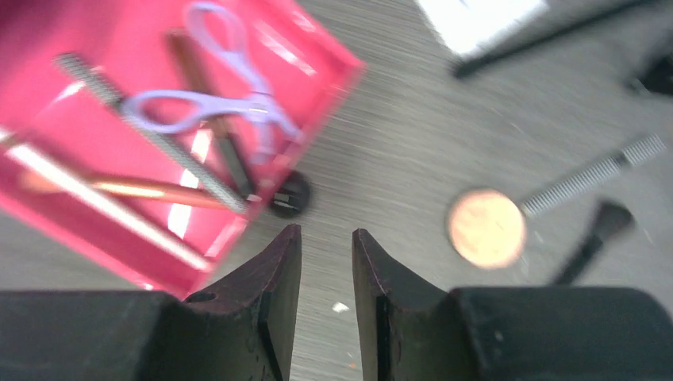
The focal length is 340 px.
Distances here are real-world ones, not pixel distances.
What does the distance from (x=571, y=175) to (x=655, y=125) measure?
0.290 feet

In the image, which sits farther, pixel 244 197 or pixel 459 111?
pixel 459 111

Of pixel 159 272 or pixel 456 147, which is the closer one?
pixel 159 272

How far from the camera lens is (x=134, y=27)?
0.195 metres

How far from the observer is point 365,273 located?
0.309 ft

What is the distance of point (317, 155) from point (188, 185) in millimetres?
101

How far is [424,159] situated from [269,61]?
5.52 inches

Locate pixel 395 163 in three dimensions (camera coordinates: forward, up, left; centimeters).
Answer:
(27.3, 2.5, -5.0)

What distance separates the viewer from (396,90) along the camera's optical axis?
27.5 cm

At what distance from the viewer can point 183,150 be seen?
20.2 cm

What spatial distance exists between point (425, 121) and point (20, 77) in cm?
26.2

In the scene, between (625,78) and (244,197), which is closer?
(244,197)

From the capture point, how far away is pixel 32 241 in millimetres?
254

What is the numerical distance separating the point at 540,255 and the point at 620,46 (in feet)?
0.629

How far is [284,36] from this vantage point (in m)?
0.205

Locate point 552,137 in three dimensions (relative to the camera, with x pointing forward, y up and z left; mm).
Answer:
(282, 47, -183)

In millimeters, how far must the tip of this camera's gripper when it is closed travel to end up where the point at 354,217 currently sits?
122

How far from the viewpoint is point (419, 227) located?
273mm

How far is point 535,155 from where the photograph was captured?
11.06 inches

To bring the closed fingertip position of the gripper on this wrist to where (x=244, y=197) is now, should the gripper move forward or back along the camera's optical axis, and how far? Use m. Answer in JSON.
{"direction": "forward", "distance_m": 0.058}

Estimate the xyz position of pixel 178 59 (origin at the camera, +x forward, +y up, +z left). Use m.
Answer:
(0.198, 0.078, 0.089)

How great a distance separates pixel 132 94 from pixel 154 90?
0.052 feet

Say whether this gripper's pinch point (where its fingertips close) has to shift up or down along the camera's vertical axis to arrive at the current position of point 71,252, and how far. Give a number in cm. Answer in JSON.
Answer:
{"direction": "down", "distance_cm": 2.6}

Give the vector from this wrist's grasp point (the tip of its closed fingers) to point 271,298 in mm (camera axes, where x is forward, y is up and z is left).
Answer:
(-75, -5, 10)

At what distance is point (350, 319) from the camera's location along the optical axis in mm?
267
